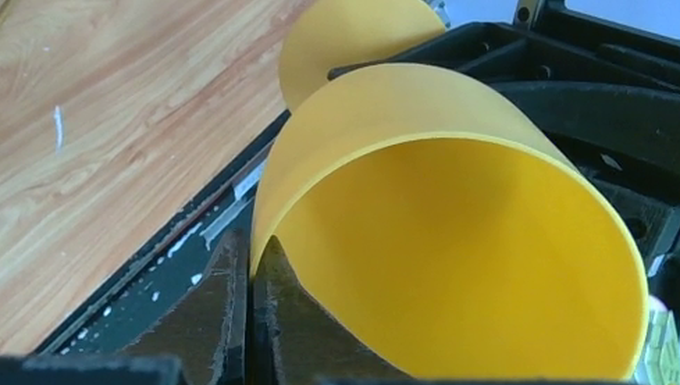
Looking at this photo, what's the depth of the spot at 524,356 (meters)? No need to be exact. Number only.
0.15
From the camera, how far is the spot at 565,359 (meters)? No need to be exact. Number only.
0.14
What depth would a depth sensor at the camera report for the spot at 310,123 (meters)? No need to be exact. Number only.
0.14
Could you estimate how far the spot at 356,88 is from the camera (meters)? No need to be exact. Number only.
0.14
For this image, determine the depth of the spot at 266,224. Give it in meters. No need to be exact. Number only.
0.12
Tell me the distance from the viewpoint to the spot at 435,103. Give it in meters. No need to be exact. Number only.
0.13
